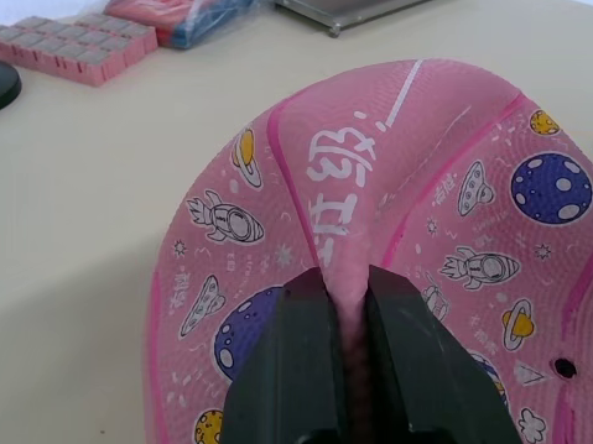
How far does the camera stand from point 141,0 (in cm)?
51.6

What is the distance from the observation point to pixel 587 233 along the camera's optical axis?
0.14 m

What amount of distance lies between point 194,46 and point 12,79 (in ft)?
0.57

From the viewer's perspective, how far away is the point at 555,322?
0.443 feet

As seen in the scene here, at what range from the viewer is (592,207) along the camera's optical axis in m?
0.14

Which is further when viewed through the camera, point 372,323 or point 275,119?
point 275,119

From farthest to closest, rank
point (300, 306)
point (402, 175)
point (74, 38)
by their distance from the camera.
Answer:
point (74, 38) > point (402, 175) > point (300, 306)

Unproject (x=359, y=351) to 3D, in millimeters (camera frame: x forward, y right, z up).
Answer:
(76, 10, -21)

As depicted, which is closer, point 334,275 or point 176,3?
point 334,275

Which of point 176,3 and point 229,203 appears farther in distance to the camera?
point 176,3

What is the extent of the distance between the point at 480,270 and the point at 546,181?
0.03 m

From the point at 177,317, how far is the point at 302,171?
5.8 centimetres

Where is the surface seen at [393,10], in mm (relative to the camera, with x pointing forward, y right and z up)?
(584, 116, 253)

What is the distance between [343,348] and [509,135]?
3.75 inches

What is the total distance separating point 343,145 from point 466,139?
0.158 feet

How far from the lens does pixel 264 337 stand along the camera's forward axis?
7.0cm

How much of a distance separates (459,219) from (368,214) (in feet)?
0.17

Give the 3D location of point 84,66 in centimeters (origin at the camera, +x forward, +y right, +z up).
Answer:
(42.0, -18.4, 13.5)

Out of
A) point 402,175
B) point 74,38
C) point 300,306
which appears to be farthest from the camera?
point 74,38

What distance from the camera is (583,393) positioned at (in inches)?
4.92

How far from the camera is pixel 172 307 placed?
0.14 m

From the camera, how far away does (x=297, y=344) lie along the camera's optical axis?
0.221 feet

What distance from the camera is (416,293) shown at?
7.8cm
